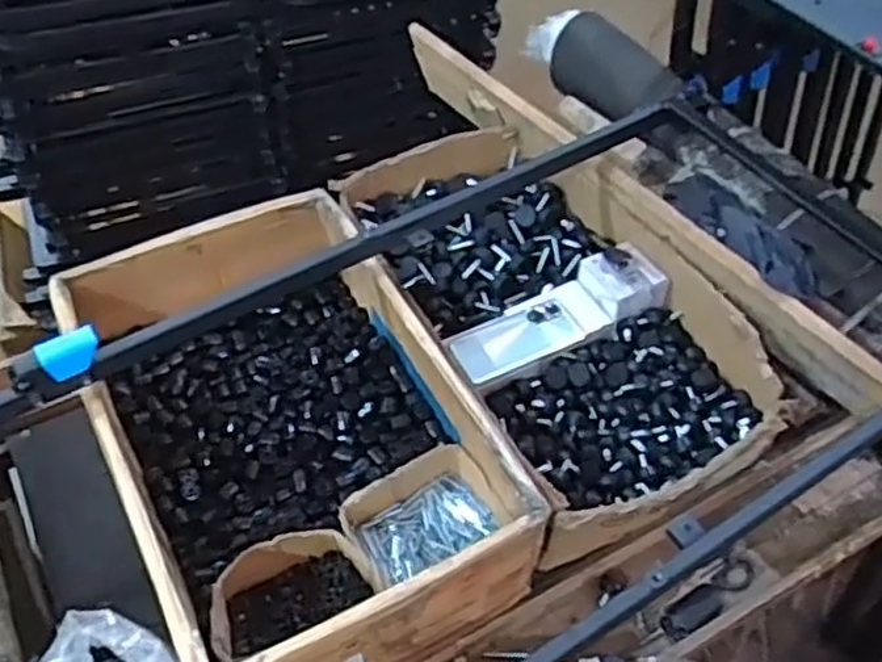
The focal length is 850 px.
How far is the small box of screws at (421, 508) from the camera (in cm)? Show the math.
Edge pixels: (360, 547), (484, 475)
Actual size: about 15.6 cm
Apparent size = sqrt((484 - 360)^2 + (547 - 475)^2) = 143 px
Depth = focal length * actual size / apparent size = 850 * 15.6 / 143 = 92.7 cm
